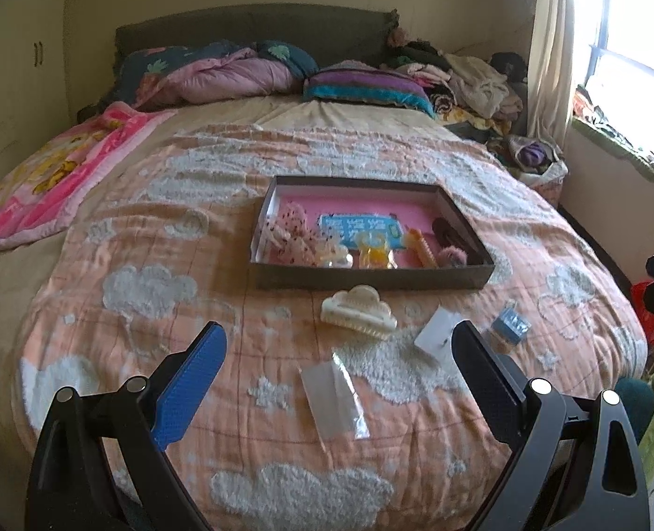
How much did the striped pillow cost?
I can't tell the striped pillow's price from a photo.
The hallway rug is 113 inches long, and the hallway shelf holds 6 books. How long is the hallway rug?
The hallway rug is 113 inches long.
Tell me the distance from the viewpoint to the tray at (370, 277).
About 318 mm
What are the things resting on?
A bed with a peach blanket
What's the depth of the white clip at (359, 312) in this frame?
About 278 mm
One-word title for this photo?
Bedroom
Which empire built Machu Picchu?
The Inca Empire
